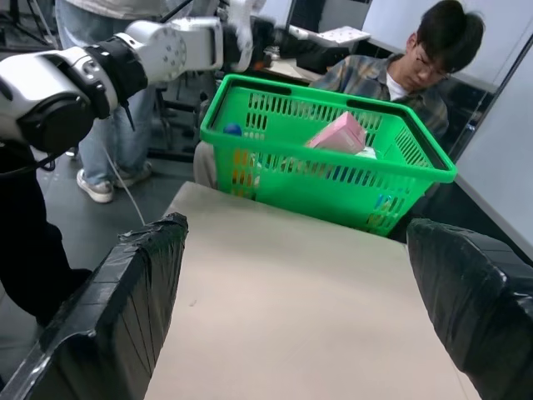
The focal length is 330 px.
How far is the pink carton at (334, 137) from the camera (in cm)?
58.2
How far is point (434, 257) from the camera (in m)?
0.09
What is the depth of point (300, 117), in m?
0.73
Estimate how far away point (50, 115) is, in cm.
26.3
